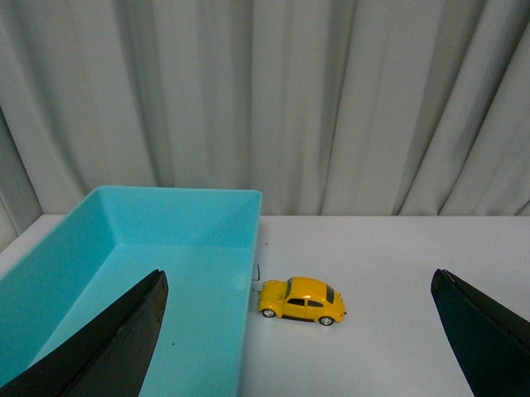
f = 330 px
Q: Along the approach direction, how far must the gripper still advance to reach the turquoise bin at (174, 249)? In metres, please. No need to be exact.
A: 0.33 m
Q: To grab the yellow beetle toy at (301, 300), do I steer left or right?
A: Right
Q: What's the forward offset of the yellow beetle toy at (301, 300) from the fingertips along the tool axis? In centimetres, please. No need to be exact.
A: 20 cm
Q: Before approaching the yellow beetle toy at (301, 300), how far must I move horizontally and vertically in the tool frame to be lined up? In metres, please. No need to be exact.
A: 0.04 m to the right and 0.22 m down
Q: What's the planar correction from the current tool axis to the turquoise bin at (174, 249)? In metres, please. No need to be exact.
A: 0.15 m to the left and 0.25 m down
